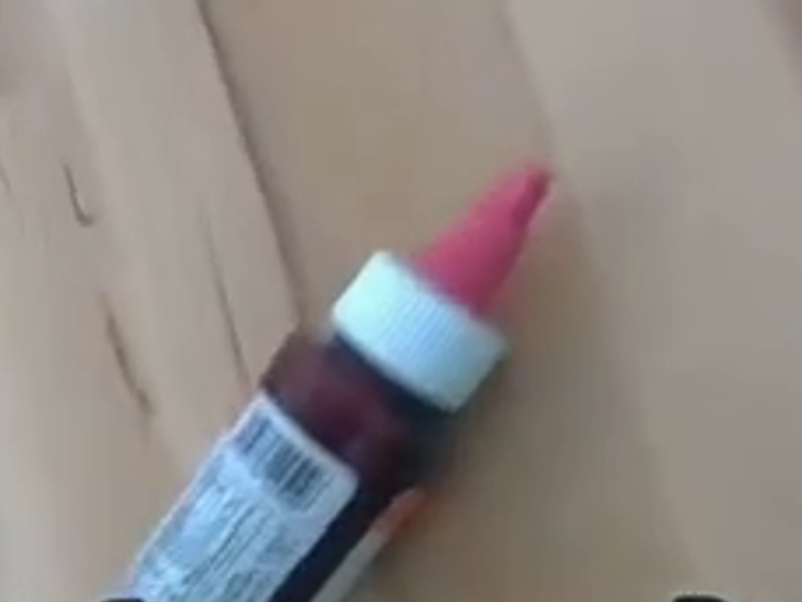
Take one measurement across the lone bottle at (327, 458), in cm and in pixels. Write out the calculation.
Physical span ≈ 3.2 cm
Endpoints: (249, 403), (404, 512)
Apparent span = sqrt((404 - 249)^2 + (512 - 403)^2) = 189 px
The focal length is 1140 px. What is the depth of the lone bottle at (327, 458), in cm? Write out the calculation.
Depth = focal length * physical span / apparent span = 1140 * 3.2 / 189 = 19.3 cm
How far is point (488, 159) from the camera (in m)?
0.203
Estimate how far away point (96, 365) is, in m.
0.233
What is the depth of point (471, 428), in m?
0.205
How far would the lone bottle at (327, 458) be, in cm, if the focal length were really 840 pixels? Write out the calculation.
Depth = focal length * physical span / apparent span = 840 * 3.2 / 189 = 14.2 cm
